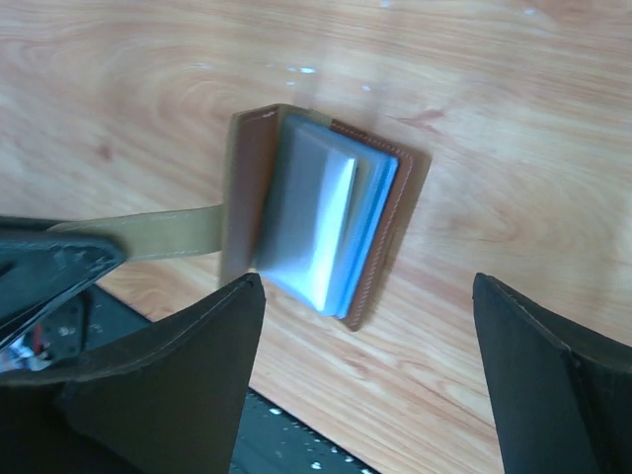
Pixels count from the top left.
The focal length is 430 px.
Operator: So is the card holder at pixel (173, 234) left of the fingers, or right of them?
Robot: left
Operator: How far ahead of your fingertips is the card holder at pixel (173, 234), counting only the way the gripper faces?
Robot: roughly 3.6 centimeters
